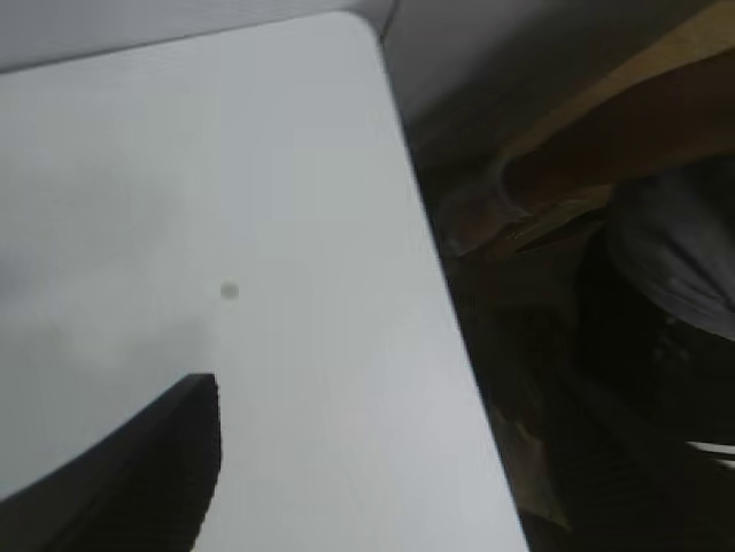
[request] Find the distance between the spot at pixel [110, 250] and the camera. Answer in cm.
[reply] 41.7
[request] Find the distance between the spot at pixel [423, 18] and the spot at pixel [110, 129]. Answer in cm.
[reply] 28.1
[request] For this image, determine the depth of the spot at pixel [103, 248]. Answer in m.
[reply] 0.416
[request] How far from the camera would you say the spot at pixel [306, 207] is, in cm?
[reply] 45.2
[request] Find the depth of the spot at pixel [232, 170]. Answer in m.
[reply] 0.448
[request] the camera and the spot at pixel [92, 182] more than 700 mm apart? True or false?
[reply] false
